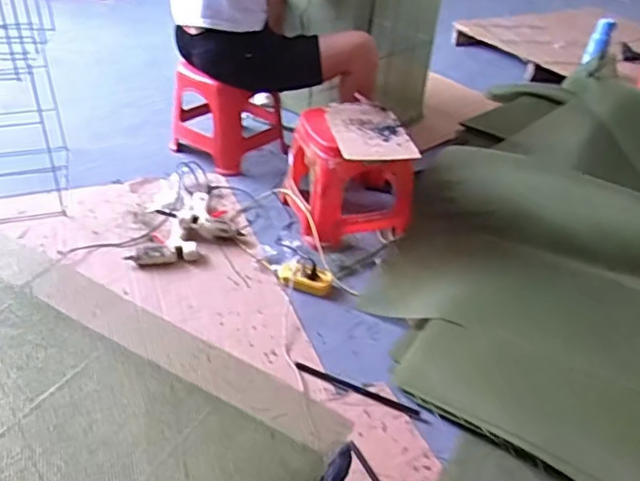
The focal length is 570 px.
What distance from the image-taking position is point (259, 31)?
5.143 feet

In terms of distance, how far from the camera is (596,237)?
139.9 cm

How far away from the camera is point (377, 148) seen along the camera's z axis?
1.344 meters

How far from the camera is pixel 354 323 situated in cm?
126.6

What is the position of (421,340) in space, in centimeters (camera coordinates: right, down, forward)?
(21.2, 21.0, 119.7)

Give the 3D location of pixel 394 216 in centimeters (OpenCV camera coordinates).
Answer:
(19.8, -6.4, 151.2)

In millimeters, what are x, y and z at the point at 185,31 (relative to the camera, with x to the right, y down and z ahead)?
(-387, -600, 1637)

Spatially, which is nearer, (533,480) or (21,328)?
(21,328)

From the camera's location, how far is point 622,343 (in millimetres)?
1119

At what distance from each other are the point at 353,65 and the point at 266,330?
2.611 ft

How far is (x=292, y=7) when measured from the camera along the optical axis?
187.1 centimetres

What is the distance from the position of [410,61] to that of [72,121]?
119.4 cm

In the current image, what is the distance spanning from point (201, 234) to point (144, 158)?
0.583 metres

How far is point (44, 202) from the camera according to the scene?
1588 mm

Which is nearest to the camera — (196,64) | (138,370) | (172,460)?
(172,460)

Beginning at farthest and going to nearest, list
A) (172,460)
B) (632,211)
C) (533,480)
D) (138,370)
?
(632,211), (533,480), (138,370), (172,460)

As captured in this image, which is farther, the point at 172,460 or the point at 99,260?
the point at 99,260

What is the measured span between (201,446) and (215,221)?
3.702 feet

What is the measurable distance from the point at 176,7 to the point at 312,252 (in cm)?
83.6

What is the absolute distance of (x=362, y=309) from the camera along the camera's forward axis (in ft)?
4.359

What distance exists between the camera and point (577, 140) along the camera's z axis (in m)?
1.788

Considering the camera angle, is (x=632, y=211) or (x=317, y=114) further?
(x=317, y=114)

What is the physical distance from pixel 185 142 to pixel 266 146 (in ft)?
0.853
